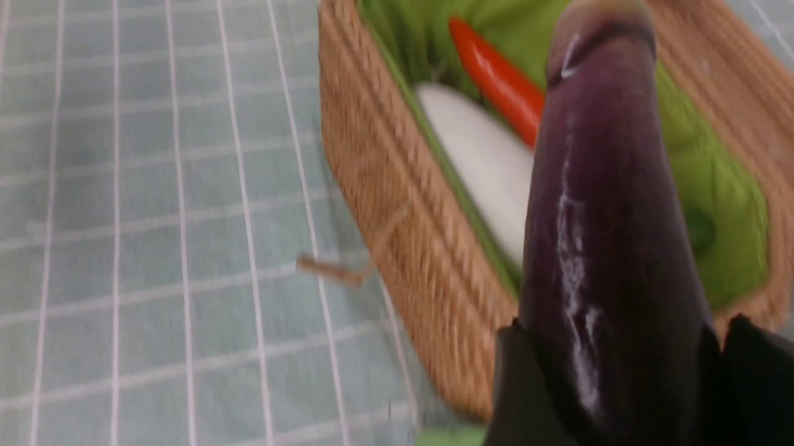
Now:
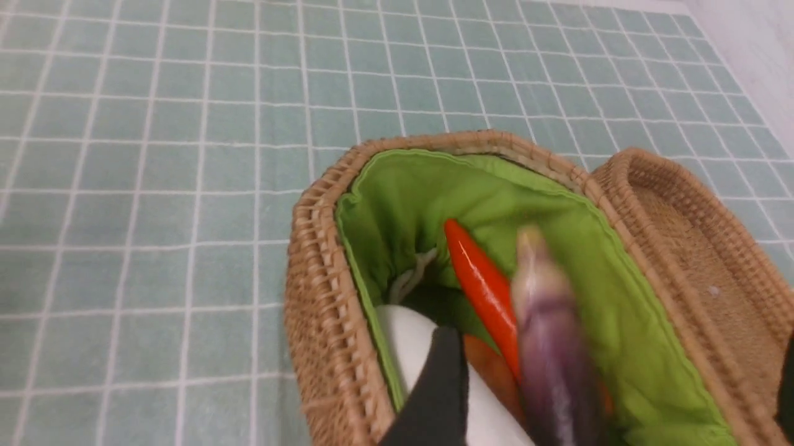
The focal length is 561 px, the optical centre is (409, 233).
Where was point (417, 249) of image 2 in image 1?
[429, 58]
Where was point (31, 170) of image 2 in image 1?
[72, 50]
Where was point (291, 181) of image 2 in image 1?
[305, 30]
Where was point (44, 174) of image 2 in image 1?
[85, 51]
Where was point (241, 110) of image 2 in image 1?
out of view
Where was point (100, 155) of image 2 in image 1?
[130, 30]
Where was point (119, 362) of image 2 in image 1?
[189, 194]
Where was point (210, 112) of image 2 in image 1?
out of view
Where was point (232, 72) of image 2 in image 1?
out of view
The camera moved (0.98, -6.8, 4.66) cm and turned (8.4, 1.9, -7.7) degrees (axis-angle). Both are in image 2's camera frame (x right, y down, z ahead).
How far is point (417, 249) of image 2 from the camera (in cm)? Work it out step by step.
Match in image 1: (429, 58)
Lens distortion: small
With the camera's turn undone = (429, 58) rotated by (-8.4, -1.9, 7.7) degrees = (427, 148)
Parallax in y = 148 - 249 = -101 px
Pixels from centre = 148 - 233 = -85 px
Depth = (focal length * move down - pixels from centre * move ahead) / parallax = (561 * (-6.8) - (-85) * 4.66) / (-101) = (-3814.8 - (-396.1)) / (-101) = -3418.7 / (-101) = 33.8 cm
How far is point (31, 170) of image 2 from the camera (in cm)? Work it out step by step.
Match in image 1: (72, 50)
Lens distortion: small
With the camera's turn undone = (72, 50) rotated by (-8.4, -1.9, 7.7) degrees = (83, 92)
Parallax in y = 92 - 170 = -78 px
Pixels from centre = 92 - 233 = -141 px
Depth = (focal length * move down - pixels from centre * move ahead) / parallax = (561 * (-6.8) - (-141) * 4.66) / (-78) = (-3814.8 - (-657.06)) / (-78) = -3157.74 / (-78) = 40.5 cm
